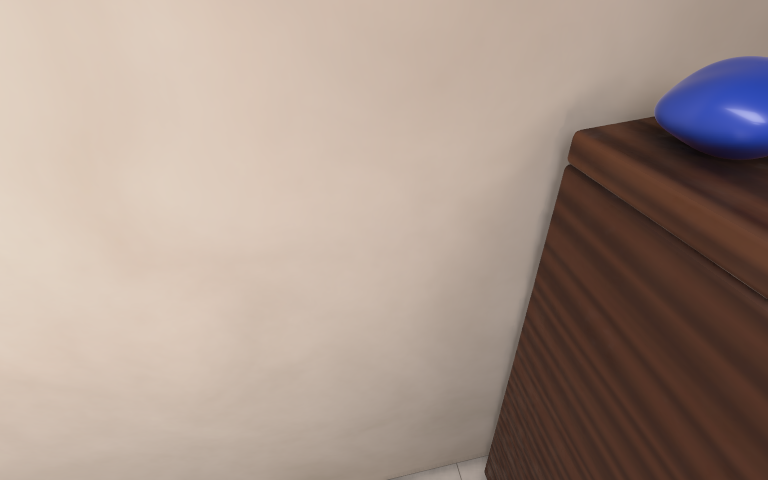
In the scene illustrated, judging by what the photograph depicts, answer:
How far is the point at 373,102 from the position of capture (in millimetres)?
421

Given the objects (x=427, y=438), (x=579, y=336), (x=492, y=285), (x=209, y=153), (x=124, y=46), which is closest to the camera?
(x=124, y=46)

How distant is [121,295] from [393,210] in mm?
482

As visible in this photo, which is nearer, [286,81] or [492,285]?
[286,81]

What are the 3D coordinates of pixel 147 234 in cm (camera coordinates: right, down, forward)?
(-35.6, -0.8, 48.3)

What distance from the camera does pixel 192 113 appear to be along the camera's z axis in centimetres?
39.3

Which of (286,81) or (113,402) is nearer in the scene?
(286,81)

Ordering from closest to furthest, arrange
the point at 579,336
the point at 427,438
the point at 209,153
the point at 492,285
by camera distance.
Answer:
1. the point at 209,153
2. the point at 579,336
3. the point at 492,285
4. the point at 427,438

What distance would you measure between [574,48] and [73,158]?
657 millimetres

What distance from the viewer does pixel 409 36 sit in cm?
38.2

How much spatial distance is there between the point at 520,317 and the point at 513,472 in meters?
0.547

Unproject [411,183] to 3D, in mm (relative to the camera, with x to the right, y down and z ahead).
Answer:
(43, -89, 506)

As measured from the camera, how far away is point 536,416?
73.0 cm

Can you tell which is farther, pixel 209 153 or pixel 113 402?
pixel 113 402

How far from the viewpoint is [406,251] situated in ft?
1.942

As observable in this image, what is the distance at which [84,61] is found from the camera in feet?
1.133

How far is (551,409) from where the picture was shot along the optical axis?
25.70 inches

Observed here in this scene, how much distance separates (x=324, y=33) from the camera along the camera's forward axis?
366 mm

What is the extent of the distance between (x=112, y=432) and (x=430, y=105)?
1.051m

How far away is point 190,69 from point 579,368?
27.44 inches

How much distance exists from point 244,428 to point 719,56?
49.38 inches

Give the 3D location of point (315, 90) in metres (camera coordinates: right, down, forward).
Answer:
(-0.086, -0.187, 0.401)

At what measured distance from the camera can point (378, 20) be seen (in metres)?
0.368
